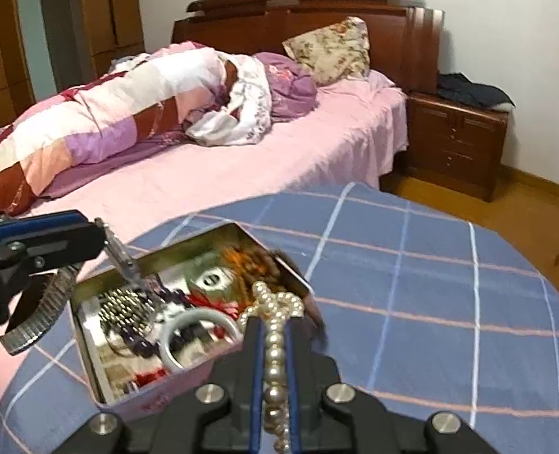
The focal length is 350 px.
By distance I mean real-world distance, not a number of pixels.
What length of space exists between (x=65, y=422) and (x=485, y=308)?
40.9 cm

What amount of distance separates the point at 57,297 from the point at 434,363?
287 mm

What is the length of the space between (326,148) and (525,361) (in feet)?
2.996

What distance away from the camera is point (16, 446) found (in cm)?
18.0

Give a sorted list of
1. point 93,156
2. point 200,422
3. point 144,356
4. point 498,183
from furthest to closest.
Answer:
point 498,183, point 93,156, point 144,356, point 200,422

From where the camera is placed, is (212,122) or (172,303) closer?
(172,303)

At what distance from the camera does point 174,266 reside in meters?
0.363

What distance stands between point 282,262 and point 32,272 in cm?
22.8

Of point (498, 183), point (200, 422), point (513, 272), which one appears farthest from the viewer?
point (498, 183)

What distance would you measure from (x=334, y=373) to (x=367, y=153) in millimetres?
1275

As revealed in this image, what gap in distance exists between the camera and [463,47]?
5.130 feet

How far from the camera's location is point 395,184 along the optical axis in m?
1.729

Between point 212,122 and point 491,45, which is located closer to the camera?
point 212,122

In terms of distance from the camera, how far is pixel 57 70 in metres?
2.731

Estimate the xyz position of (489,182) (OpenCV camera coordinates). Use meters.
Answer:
(1.071, -0.235, 1.519)

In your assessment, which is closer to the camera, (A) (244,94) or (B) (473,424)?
(B) (473,424)

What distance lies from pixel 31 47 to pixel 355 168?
3.473 m

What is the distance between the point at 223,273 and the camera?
1.227ft

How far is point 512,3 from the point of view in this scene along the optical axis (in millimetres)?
1239

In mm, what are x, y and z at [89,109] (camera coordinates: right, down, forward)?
(-594, -378, 921)

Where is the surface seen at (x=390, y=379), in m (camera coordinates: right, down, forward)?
(0.094, 0.126, 0.257)

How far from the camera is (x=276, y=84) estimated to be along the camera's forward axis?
124.8cm

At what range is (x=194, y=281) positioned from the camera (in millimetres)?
358
